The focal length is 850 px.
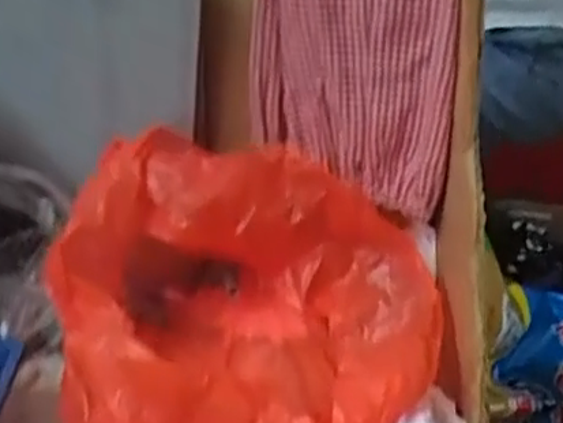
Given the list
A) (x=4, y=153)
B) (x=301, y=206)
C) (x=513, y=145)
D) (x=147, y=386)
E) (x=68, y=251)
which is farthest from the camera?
(x=513, y=145)

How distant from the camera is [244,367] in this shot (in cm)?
50.3

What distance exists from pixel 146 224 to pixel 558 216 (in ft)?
2.77

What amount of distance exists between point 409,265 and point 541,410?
1.385 feet

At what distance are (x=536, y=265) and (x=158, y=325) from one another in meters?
0.65

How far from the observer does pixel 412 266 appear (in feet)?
1.62

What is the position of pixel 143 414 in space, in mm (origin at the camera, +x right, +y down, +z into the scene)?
(-65, 95, 401)

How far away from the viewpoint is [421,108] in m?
0.50

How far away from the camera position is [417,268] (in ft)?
1.62

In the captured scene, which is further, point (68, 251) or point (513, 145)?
point (513, 145)

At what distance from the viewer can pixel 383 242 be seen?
51.8 cm

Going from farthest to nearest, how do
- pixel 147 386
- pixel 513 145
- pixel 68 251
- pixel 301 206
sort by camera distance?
pixel 513 145
pixel 301 206
pixel 68 251
pixel 147 386

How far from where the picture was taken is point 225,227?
48.0cm

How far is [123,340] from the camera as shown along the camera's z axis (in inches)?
15.91

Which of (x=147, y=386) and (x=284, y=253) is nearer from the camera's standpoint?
(x=147, y=386)

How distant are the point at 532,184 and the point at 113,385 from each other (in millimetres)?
968

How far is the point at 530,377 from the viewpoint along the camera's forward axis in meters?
0.87

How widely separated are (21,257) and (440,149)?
0.943 ft

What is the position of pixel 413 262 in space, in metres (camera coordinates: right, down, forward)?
(0.078, 0.030, 0.498)

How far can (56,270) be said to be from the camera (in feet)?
1.44

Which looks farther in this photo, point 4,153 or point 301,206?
point 4,153

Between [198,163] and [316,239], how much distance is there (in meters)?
0.08

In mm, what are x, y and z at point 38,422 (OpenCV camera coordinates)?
(-133, 116, 471)
